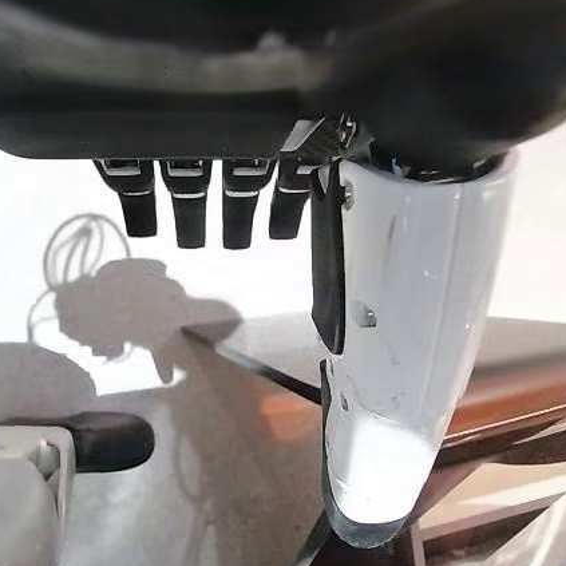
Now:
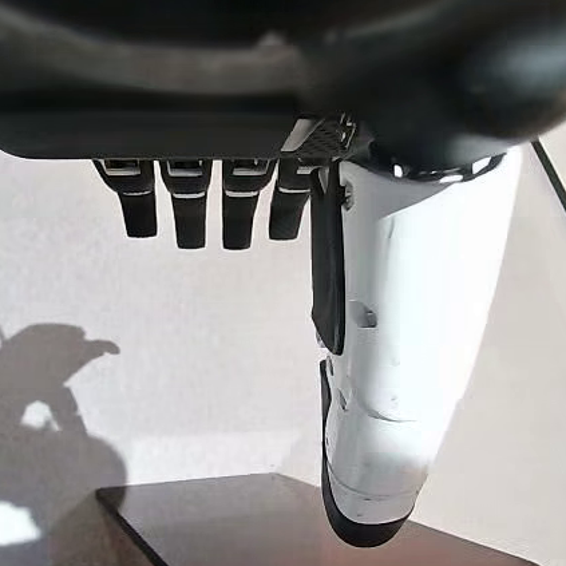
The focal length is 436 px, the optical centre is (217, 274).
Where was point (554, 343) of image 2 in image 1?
out of view
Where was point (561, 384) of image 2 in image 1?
out of view
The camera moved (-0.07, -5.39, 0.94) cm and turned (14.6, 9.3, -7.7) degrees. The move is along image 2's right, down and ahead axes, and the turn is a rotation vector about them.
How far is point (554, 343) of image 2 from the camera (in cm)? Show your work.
In image 1: out of view, so can't triangulate
Depth by eye ≈ 92.2 cm
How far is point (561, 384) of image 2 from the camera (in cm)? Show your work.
In image 1: out of view, so can't triangulate
Depth by eye ≈ 89.4 cm
